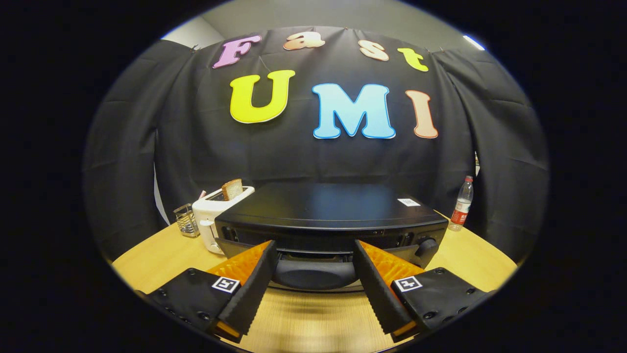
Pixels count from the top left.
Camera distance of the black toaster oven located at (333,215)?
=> about 0.204 metres
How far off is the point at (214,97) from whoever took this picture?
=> about 0.556 metres
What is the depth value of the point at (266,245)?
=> about 0.129 metres
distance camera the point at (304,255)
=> about 0.160 metres
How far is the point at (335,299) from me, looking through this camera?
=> about 0.204 metres
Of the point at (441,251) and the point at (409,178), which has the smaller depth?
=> the point at (441,251)
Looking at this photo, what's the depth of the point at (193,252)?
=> about 0.301 metres
